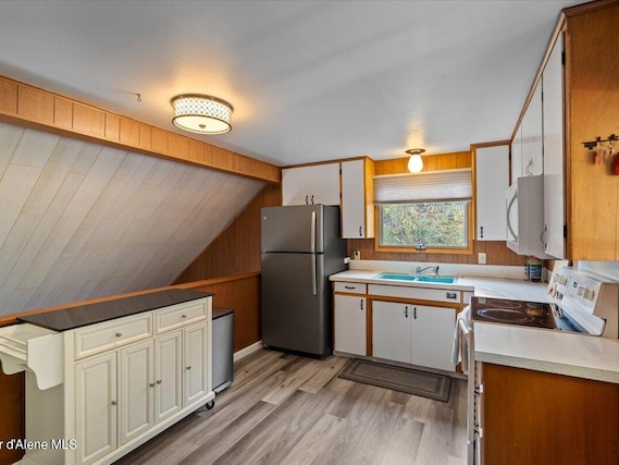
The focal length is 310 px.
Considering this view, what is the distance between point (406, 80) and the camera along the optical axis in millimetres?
1759

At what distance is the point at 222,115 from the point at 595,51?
6.16 ft

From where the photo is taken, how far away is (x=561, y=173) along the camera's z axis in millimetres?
1261

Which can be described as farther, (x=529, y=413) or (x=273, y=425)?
(x=273, y=425)

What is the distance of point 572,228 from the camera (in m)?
1.21

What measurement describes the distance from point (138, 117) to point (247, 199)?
2139mm

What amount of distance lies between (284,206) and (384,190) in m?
1.22

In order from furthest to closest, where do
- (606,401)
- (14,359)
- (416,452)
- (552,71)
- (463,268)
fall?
1. (463,268)
2. (416,452)
3. (14,359)
4. (552,71)
5. (606,401)

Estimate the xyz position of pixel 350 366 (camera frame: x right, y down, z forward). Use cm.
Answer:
(43, 138, 321)

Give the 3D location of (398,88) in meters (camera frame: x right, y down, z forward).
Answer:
(0.54, -0.86, 1.87)

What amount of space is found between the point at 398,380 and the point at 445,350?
1.71ft

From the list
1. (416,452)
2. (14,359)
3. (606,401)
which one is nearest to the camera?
(606,401)

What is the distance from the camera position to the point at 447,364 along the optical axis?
289cm

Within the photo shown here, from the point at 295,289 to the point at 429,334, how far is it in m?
1.43

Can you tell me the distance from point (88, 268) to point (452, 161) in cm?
405

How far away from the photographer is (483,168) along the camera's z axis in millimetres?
3068

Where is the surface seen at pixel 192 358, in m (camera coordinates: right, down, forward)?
(-0.87, 0.94, 2.34)

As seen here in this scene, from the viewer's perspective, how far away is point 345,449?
79.3 inches

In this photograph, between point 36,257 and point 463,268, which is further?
point 463,268

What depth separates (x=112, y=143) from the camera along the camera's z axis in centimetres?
226

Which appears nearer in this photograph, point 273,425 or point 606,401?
point 606,401

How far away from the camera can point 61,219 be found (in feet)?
8.73

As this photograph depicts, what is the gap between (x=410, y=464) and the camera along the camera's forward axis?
1874 mm
